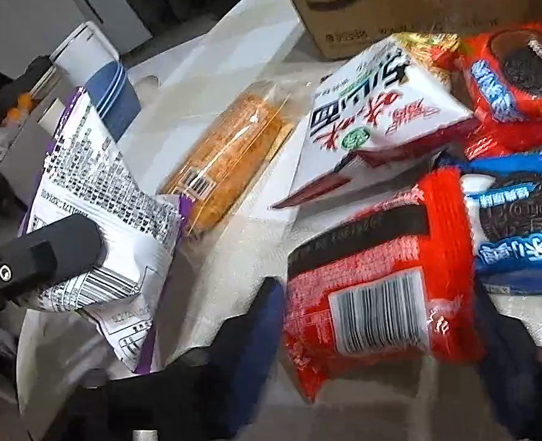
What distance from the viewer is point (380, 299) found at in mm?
107

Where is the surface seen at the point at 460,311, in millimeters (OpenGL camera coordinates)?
(53, -27, -94)

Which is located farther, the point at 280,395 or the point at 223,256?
the point at 223,256

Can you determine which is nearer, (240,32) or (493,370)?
(493,370)

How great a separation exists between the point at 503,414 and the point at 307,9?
255mm

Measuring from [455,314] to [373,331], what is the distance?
2.6 cm

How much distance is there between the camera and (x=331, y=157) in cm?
15.3

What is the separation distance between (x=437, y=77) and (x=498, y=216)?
6.8cm

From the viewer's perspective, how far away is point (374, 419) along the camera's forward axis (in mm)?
122

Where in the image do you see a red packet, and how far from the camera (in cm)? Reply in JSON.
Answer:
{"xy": [384, 284], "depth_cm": 10.7}

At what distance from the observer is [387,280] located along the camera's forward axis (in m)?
0.11

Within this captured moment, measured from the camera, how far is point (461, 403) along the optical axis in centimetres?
10.7

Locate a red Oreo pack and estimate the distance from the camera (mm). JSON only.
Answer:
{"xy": [528, 91], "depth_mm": 108}

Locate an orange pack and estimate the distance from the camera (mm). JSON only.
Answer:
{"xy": [234, 151], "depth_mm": 218}

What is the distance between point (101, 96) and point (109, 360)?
50.0 cm

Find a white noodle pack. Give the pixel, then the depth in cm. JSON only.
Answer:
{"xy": [384, 120], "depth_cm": 13.5}

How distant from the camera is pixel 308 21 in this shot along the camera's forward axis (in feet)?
0.78

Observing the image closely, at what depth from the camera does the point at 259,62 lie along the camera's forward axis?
331 mm

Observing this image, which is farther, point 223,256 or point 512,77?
point 223,256

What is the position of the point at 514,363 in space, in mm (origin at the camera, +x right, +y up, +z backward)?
(51, -33, -64)

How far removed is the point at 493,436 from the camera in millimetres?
94
